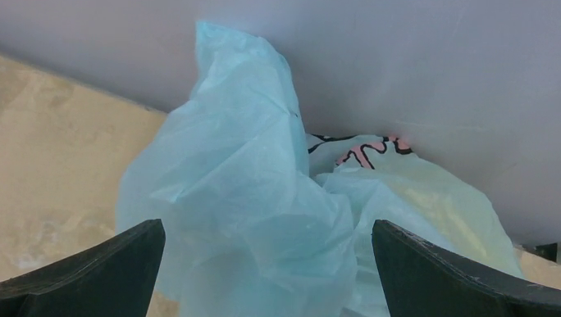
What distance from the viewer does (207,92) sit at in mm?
185

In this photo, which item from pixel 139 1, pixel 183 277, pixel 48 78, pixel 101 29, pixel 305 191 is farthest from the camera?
pixel 48 78

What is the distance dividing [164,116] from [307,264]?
0.734 ft

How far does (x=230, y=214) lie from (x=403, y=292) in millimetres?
75

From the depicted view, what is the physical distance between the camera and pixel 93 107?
318mm

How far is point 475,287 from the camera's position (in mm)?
77

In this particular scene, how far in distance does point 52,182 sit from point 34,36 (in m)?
0.135

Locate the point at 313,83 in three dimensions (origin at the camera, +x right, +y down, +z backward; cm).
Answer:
(2.3, -5.2, -25.0)

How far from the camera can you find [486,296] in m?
0.073

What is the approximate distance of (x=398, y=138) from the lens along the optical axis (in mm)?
273

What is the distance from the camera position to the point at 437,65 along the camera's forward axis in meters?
0.203

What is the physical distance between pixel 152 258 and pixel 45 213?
0.205 meters

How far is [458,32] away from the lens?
0.180 metres

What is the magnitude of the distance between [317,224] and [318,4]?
11.7 centimetres

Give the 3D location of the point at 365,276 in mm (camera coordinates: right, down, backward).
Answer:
(43, 60, -179)

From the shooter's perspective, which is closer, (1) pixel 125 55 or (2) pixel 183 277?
(2) pixel 183 277

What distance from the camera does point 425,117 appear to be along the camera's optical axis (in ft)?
0.807

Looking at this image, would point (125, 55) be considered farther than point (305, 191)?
Yes

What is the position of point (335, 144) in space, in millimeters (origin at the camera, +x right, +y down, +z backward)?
(44, -11, -285)

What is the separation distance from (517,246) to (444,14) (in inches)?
10.25

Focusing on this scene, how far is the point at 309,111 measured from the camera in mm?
280

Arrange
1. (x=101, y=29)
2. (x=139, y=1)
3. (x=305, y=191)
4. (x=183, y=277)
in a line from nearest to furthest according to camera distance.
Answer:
1. (x=305, y=191)
2. (x=183, y=277)
3. (x=139, y=1)
4. (x=101, y=29)
